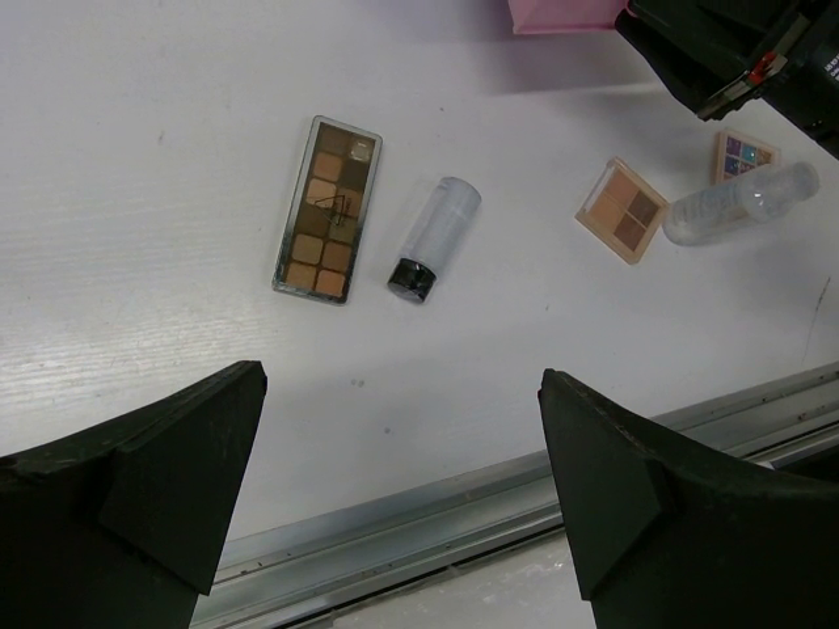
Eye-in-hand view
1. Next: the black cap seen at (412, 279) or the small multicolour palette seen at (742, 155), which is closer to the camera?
the black cap
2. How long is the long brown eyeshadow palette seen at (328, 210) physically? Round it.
roughly 13 centimeters
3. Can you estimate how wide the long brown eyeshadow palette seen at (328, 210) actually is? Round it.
roughly 5 centimeters
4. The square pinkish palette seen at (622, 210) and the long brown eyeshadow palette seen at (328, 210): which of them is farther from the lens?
the square pinkish palette
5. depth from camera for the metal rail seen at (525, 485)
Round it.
roughly 40 centimeters
